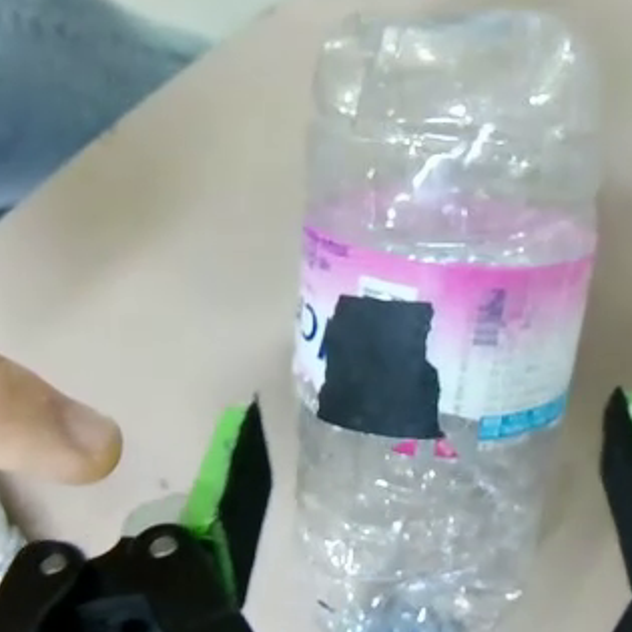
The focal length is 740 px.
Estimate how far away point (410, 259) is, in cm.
11.7
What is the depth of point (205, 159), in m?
0.188
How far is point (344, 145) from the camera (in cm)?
12.0
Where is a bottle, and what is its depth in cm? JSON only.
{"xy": [450, 207], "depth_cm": 11.5}
